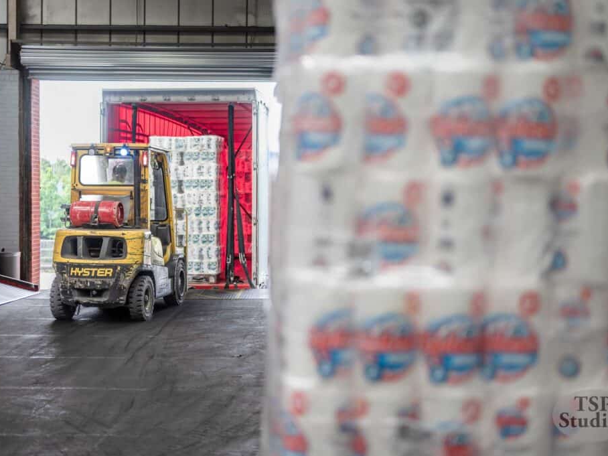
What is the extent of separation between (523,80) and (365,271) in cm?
75

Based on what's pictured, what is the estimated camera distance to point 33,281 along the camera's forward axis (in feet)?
42.7

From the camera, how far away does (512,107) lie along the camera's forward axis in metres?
2.09

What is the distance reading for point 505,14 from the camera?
6.88ft

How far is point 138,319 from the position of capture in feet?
30.3

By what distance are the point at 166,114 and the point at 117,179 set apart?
4212 mm

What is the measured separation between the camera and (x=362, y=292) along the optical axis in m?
2.11

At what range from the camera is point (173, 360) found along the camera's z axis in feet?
23.2

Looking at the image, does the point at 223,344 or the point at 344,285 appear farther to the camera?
the point at 223,344

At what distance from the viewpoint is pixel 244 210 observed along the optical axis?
12.6 meters

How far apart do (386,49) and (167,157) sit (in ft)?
27.2

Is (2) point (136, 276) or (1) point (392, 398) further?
(2) point (136, 276)

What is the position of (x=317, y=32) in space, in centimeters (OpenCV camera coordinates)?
(4, -60, 211)

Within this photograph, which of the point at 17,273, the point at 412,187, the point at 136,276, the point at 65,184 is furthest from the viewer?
the point at 65,184

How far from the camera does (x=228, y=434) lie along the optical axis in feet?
16.1

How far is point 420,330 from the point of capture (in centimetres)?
212

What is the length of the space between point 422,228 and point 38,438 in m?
3.80

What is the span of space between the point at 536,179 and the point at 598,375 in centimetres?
66

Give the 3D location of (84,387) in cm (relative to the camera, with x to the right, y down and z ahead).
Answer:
(-194, 141, 610)

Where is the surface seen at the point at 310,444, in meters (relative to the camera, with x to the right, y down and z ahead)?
(0.02, 0.68, 2.15)

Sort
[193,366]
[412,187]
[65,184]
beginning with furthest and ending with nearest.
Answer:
[65,184]
[193,366]
[412,187]

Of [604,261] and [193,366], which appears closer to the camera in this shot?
[604,261]

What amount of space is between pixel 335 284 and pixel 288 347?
0.86 feet
